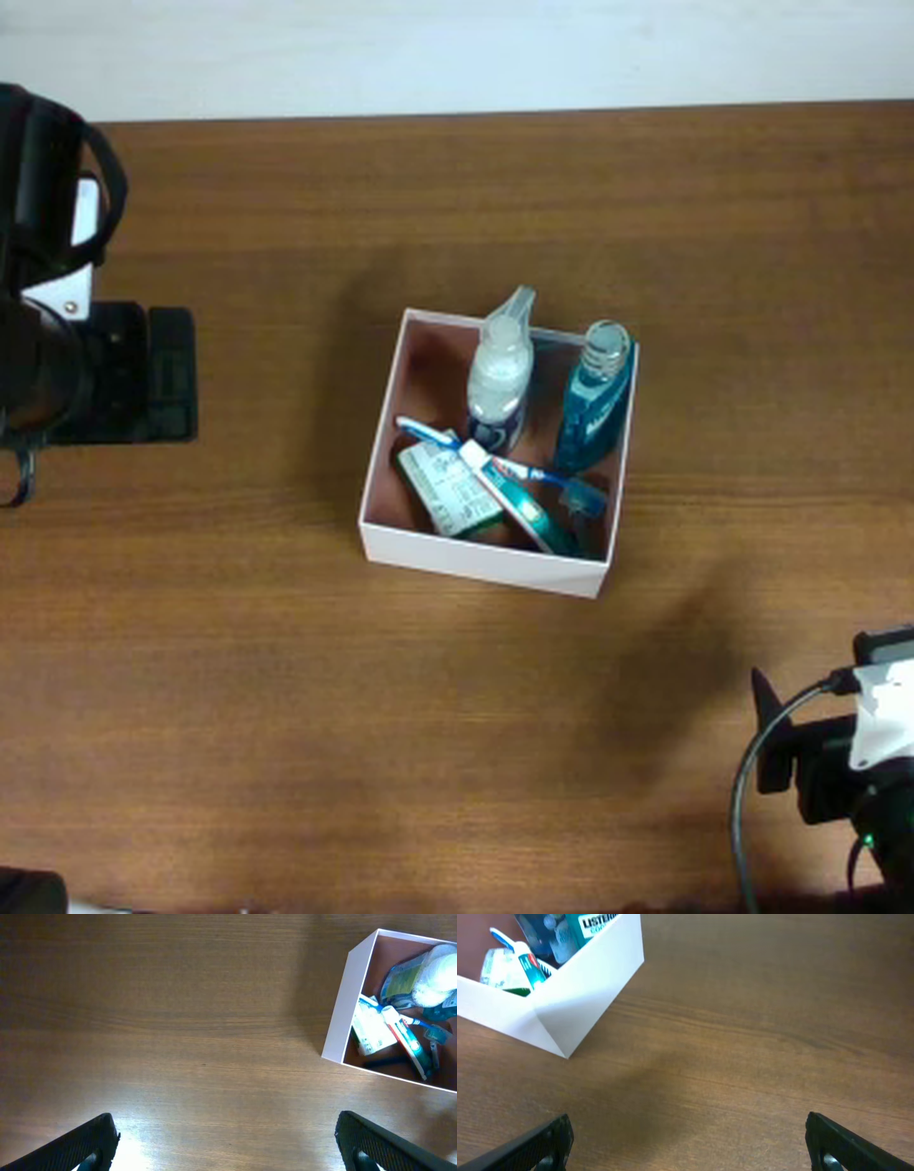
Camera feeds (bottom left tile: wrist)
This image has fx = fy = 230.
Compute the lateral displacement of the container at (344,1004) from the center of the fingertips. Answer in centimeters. right: 17.9 cm
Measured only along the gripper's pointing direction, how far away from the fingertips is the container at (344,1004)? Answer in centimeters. 28.0 cm
